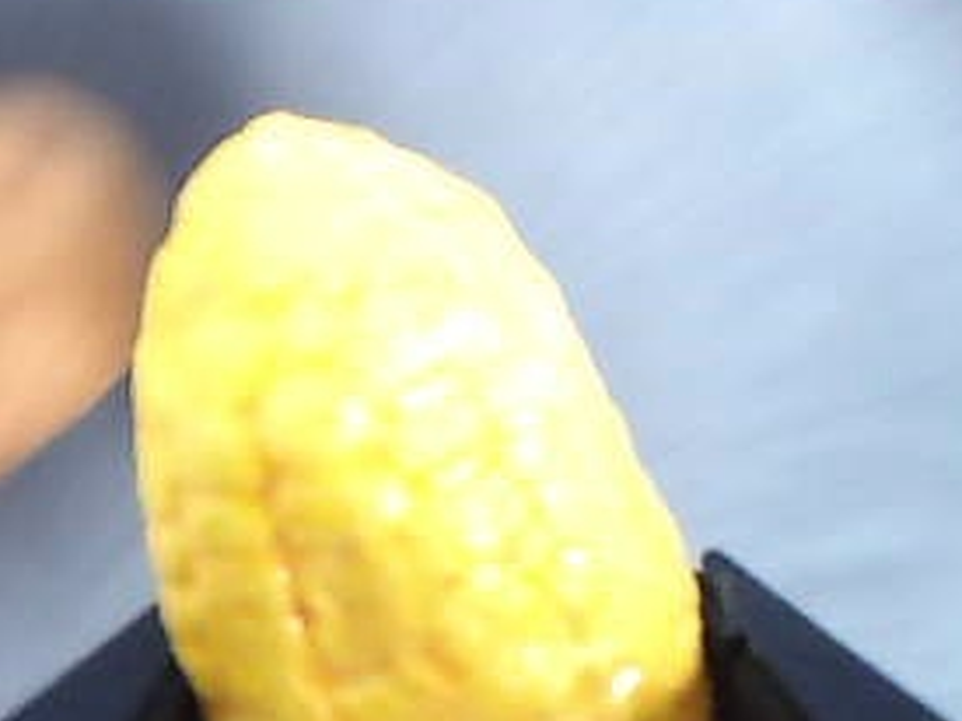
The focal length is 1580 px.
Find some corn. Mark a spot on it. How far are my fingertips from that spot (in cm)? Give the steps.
Where the fingertips would meet: at (470, 607), depth: about 13.3 cm
Corn: at (432, 596), depth: about 12.0 cm
Ahead = object depth - fingertip depth = 12.0 - 13.3 = -1.3 cm
Right of the fingertips: about -0.3 cm
Down from the fingertips: about -0.3 cm
Distance = sqrt(ahead^2 + right^2 + down^2) = sqrt((-1.3)^2 + (-0.3)^2 + (-0.3)^2) = 1.4 cm
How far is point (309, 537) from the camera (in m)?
0.120
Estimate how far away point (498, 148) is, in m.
0.325
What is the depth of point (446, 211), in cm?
13.3
